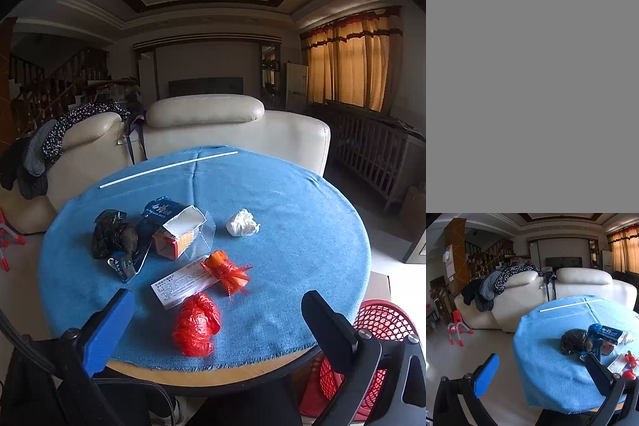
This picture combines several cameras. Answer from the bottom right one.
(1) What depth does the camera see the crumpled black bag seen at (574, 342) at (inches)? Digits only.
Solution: 12.4
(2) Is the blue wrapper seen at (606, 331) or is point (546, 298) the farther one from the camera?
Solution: point (546, 298)
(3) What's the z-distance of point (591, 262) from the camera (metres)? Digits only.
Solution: 3.539
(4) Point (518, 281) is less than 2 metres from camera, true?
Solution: yes
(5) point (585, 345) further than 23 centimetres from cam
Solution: yes
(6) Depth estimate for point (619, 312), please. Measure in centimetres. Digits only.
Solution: 50.2
